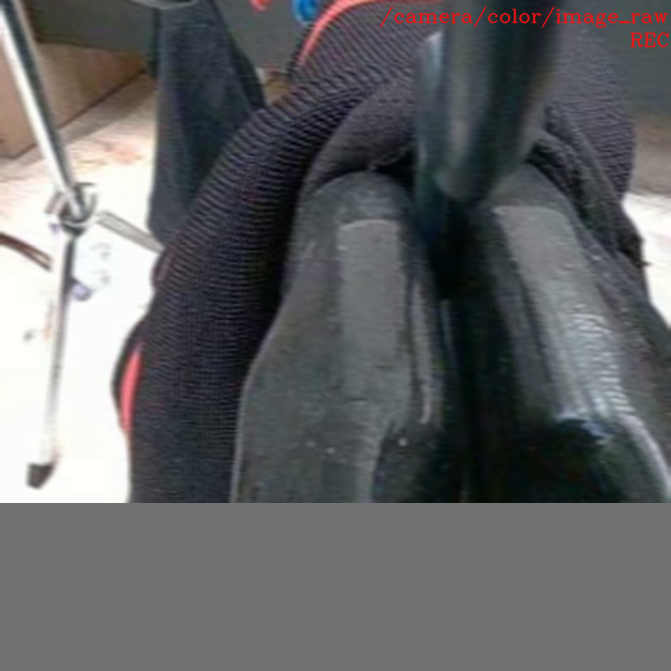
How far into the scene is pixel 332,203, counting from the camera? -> 8.0cm
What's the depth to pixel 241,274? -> 9.6cm
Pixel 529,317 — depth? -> 6.0cm
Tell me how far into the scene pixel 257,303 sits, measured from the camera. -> 9.6cm
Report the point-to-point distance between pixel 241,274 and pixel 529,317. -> 4.4cm
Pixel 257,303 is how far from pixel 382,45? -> 3.8cm
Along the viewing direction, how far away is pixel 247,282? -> 9.6cm
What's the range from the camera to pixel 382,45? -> 10.2cm
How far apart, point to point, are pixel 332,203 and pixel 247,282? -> 2.0cm
